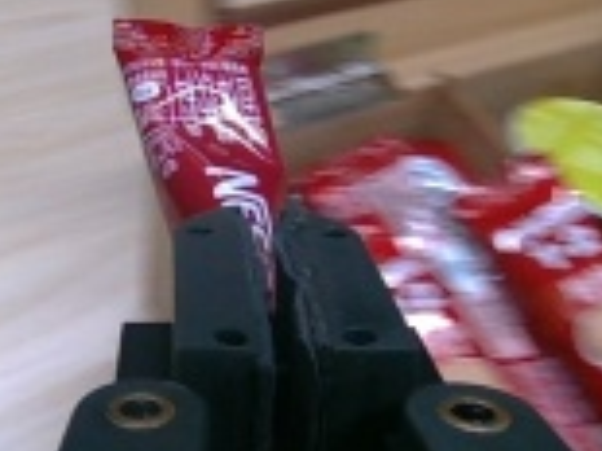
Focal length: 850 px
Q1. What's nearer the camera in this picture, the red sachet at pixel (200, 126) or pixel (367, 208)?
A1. red sachet at pixel (200, 126)

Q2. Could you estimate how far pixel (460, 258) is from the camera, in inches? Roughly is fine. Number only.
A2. 8

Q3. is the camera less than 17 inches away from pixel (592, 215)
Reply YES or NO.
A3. YES

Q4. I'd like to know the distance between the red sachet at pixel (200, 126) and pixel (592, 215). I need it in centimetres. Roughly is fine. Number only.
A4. 12

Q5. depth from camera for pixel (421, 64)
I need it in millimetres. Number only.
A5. 238

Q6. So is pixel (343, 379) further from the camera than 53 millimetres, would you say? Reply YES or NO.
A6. YES

